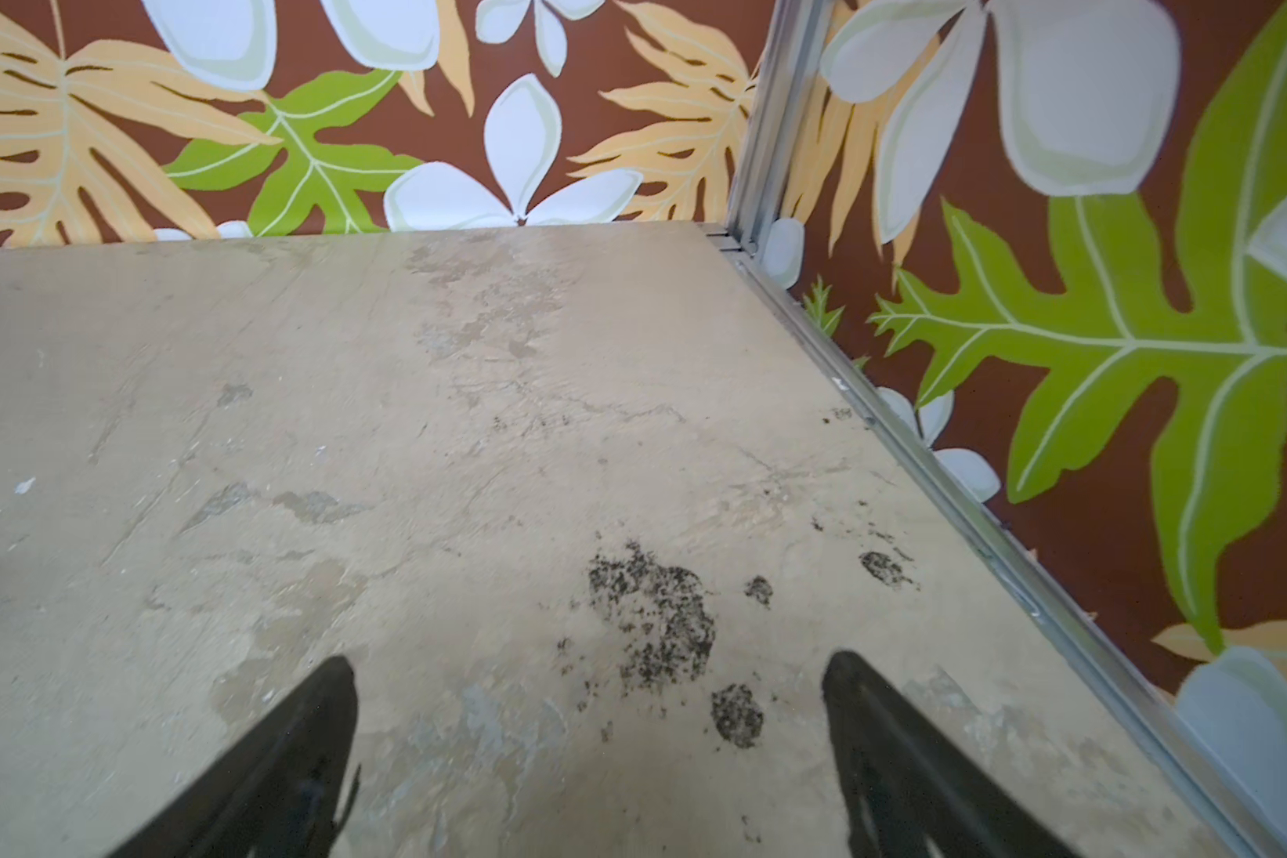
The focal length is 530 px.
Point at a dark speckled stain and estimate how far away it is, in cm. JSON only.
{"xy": [647, 598], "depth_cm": 21.3}
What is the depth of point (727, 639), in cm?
20.3
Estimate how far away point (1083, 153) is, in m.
0.26
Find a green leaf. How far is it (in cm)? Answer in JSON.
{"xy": [323, 174], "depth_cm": 42.9}
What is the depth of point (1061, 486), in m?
0.28
